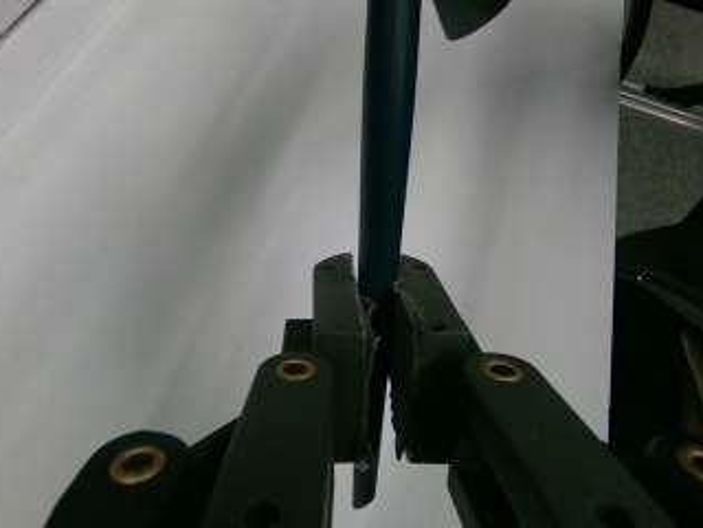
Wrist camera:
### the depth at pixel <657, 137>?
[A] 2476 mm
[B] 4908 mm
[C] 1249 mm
C

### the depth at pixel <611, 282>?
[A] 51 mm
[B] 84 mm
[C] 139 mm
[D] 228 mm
D

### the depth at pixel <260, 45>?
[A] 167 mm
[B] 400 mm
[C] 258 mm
C

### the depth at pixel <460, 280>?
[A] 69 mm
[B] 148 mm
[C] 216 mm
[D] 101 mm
C

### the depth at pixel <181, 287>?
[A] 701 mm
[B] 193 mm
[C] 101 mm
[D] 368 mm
B

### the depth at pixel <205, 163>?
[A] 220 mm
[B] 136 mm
A

